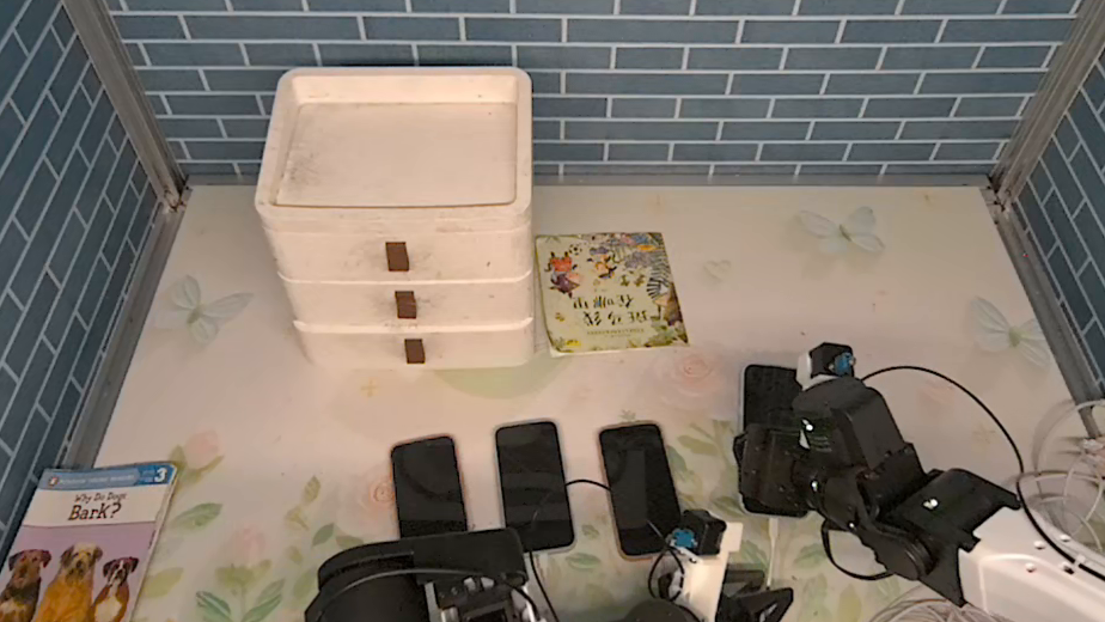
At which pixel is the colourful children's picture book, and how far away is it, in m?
(606, 291), 1.112 m
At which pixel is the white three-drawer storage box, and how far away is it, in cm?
(395, 206), 86.4 cm
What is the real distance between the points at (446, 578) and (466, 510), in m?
0.404
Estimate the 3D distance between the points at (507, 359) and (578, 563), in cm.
25.1
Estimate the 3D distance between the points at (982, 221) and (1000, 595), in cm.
76.3
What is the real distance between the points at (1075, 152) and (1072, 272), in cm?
15.4
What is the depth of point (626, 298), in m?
1.104
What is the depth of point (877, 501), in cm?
64.3
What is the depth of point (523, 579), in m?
0.553
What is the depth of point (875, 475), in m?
0.645
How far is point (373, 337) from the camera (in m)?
0.985
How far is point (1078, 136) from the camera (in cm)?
112.6
